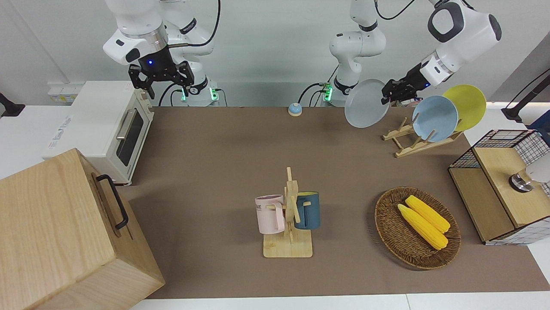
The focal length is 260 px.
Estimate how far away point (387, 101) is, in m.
0.926
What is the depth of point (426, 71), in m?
0.731
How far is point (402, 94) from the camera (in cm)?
87.7
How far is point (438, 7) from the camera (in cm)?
73.6
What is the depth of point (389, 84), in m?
0.850
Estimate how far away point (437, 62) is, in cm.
74.2
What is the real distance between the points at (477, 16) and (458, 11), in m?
0.045
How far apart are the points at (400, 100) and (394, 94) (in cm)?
5.2
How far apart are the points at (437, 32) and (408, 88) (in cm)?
17.7
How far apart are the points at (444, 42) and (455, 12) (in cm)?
7.4
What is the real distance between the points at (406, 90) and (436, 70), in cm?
11.9
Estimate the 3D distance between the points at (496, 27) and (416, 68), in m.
0.199
